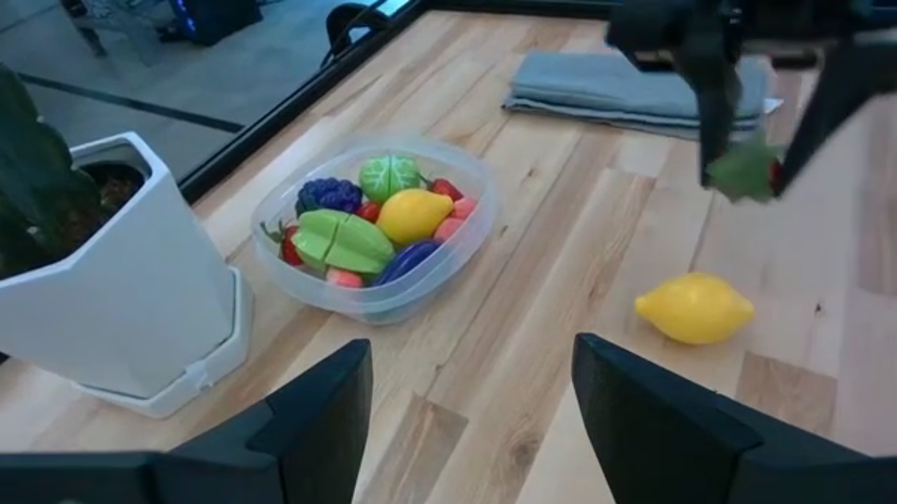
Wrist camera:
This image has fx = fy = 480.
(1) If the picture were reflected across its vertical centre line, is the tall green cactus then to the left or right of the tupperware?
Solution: right
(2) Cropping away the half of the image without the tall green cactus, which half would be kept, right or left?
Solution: left
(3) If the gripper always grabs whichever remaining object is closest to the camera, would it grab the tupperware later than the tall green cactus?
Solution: yes
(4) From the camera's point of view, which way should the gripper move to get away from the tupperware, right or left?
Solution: right
